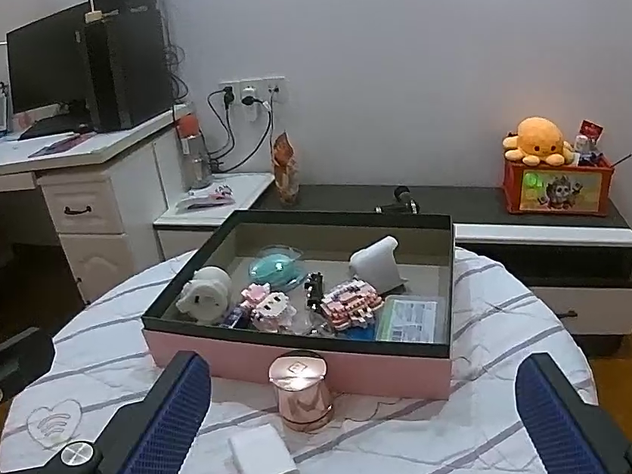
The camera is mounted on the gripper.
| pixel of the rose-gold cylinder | (302, 393) |
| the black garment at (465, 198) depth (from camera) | Not in the image |
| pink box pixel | (233, 354) |
